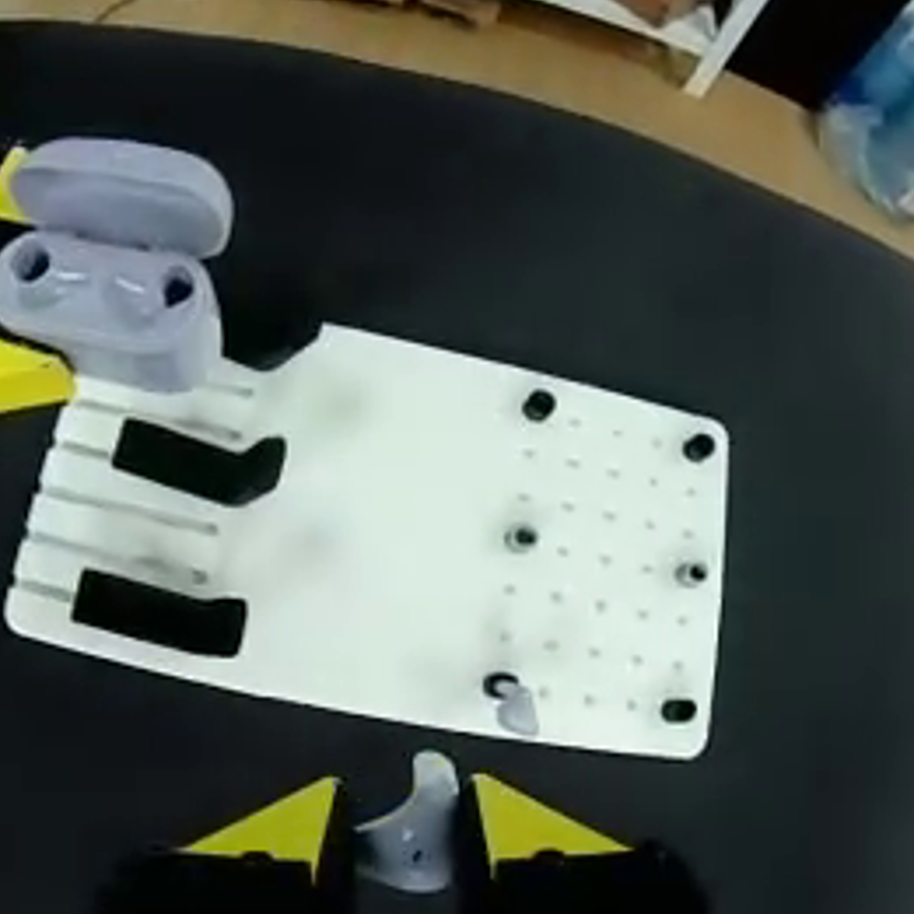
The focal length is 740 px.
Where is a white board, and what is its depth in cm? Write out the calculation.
Location: (383, 576)
Endpoints: (348, 713), (420, 349)
Apparent size = √((420 - 348)² + (713 - 349)²) = 371 px
True size ≈ 15.7 cm
Depth = focal length × true size / apparent size = 740 × 15.7 / 371 = 31.3 cm
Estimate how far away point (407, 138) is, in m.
0.360
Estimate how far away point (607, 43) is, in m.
1.478
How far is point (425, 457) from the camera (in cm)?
30.7
